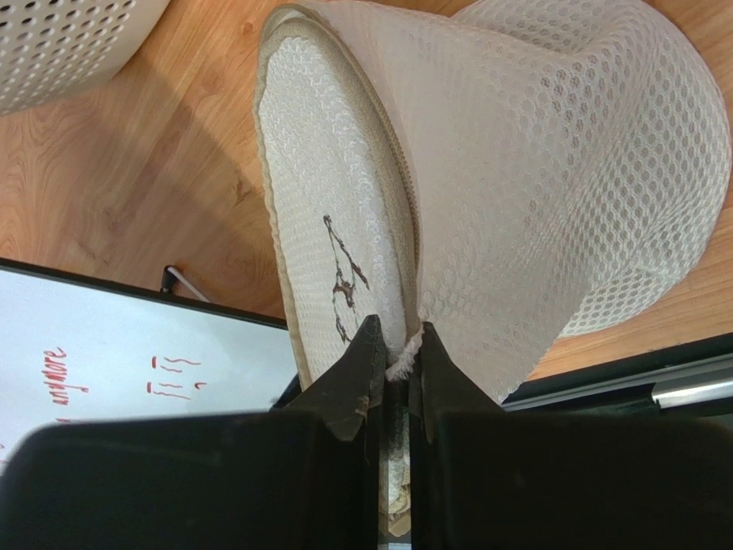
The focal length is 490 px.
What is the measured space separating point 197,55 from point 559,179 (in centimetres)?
24.9

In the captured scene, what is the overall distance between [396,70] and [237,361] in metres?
0.280

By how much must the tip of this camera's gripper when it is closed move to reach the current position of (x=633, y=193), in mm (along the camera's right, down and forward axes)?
(86, -46, 21)

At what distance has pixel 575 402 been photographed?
285 millimetres

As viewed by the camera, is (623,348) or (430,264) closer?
(430,264)

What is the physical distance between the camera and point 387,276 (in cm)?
12.8

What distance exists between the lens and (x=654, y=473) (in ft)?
0.099

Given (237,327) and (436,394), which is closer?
(436,394)

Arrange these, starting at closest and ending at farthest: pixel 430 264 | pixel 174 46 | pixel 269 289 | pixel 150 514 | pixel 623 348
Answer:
pixel 150 514 < pixel 430 264 < pixel 623 348 < pixel 174 46 < pixel 269 289

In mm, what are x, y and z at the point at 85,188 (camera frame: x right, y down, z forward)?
(-258, -80, 472)

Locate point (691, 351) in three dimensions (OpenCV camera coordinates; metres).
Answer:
(0.162, 0.038, 0.232)

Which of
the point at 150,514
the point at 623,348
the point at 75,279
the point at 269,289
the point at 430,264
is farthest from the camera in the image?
the point at 269,289

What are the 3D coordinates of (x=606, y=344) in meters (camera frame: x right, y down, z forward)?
(0.128, 0.037, 0.252)

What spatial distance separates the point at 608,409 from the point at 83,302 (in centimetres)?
31.7

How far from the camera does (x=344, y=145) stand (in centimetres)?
14.0

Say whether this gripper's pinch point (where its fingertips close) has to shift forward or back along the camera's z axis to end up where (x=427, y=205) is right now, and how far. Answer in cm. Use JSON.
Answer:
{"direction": "back", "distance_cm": 1.8}

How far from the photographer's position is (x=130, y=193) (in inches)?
17.12

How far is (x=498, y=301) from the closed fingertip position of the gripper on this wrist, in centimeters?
3.3

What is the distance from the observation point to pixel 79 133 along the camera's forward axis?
1.407 ft

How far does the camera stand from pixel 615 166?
16.4cm

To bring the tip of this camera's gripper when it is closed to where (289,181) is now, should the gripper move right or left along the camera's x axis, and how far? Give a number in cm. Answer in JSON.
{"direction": "left", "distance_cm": 4.3}

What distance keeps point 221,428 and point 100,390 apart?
16.89 inches

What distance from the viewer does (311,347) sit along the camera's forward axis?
23.1 centimetres

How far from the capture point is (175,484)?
33 millimetres

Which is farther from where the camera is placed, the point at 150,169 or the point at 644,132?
the point at 150,169

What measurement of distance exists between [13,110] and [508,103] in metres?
0.306

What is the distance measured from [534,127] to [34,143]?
0.501m
